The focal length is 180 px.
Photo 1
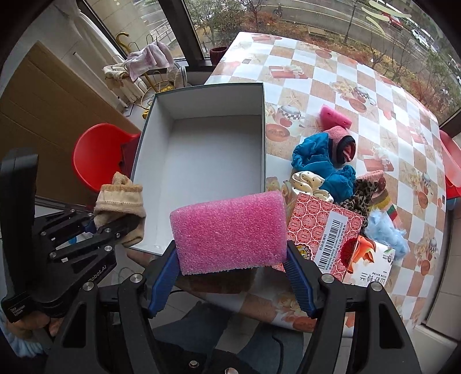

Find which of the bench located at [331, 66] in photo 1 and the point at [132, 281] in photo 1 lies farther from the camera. bench located at [331, 66] in photo 1
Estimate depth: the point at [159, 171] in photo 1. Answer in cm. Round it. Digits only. 33
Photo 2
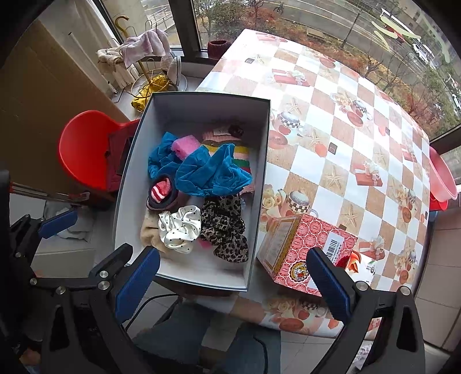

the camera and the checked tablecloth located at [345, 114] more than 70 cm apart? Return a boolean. False
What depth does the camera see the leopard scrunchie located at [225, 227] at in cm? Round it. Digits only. 25
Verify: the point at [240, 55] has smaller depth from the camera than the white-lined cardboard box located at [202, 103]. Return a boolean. False
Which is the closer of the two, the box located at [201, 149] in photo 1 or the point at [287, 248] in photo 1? point at [287, 248] in photo 1
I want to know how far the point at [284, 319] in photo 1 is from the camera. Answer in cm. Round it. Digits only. 25
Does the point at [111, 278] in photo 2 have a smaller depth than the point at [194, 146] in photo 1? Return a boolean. True
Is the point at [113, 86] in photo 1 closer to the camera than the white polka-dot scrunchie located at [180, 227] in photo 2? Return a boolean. False
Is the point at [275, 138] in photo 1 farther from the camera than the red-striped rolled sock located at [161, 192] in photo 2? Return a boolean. True
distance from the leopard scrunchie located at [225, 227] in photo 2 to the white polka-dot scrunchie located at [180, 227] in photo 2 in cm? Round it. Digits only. 6
